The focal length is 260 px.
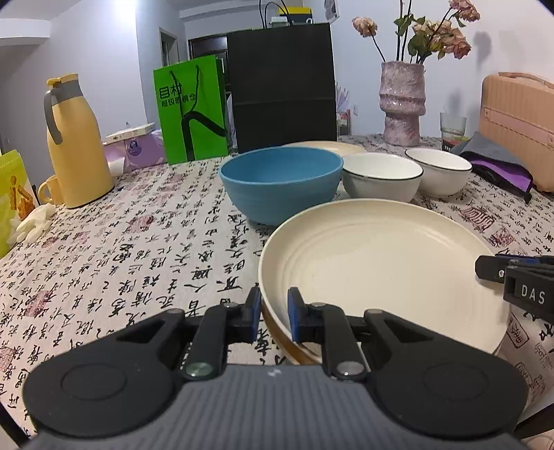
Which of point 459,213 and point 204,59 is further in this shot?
point 204,59

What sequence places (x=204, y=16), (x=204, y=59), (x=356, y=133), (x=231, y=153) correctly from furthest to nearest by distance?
(x=204, y=16) > (x=356, y=133) > (x=231, y=153) > (x=204, y=59)

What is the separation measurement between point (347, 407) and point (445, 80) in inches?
46.47

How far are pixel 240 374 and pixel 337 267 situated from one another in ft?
0.551

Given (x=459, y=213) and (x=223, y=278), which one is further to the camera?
(x=459, y=213)

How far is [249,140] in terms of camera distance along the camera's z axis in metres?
0.640

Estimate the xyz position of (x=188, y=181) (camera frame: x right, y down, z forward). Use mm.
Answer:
(-183, -103, 515)

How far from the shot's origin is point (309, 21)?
2.421m

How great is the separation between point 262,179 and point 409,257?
23.4 centimetres

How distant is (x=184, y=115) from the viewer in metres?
0.598

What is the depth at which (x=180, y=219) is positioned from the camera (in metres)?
0.363

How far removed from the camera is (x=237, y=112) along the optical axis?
1.984ft

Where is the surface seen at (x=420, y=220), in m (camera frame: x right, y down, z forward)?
(0.147, -0.010, 0.233)

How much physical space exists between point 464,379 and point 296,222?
0.191 metres

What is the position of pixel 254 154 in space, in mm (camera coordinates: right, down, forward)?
(-30, -111, 365)

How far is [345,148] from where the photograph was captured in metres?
0.545

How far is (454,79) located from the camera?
0.694 meters

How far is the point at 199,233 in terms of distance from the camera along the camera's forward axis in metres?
0.324

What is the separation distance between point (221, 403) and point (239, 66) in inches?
26.53

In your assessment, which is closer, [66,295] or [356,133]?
[66,295]

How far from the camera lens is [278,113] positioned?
1.956 feet

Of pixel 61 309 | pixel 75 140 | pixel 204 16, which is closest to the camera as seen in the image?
pixel 61 309

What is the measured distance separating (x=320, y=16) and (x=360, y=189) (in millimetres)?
2984
